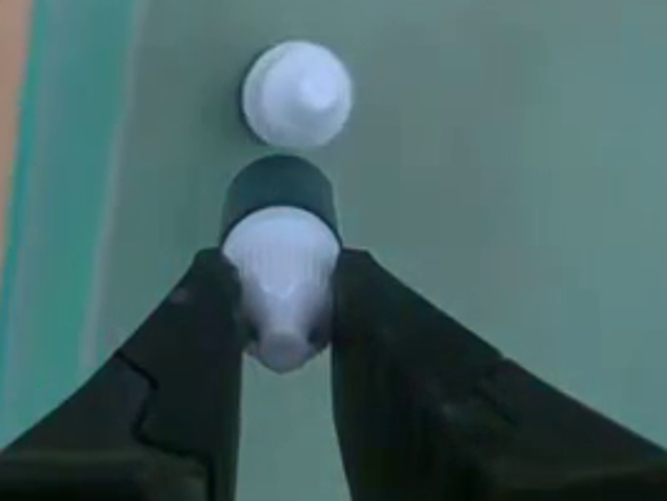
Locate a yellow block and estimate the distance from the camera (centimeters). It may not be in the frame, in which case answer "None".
None
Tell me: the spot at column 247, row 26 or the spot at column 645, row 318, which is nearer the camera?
spot at column 247, row 26
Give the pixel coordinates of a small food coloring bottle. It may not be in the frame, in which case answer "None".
column 280, row 258
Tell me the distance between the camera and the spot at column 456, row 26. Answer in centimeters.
16.6
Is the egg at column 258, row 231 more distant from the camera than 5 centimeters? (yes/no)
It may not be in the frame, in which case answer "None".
None
